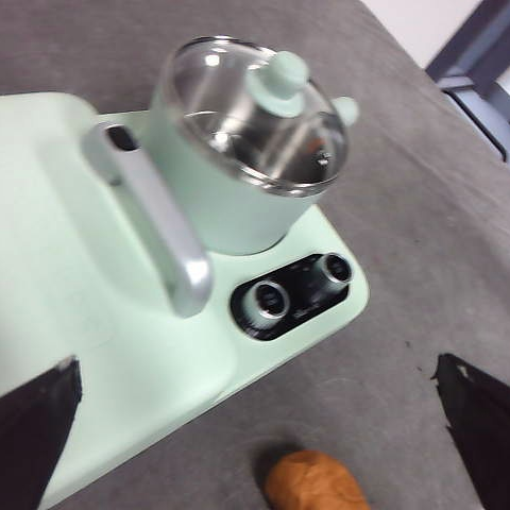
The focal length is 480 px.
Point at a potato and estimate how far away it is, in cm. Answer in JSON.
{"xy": [316, 480], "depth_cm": 34.9}
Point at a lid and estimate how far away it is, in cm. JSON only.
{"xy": [257, 112], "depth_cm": 36.2}
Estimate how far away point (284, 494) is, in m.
0.347
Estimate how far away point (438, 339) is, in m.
0.541
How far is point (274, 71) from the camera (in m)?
0.340
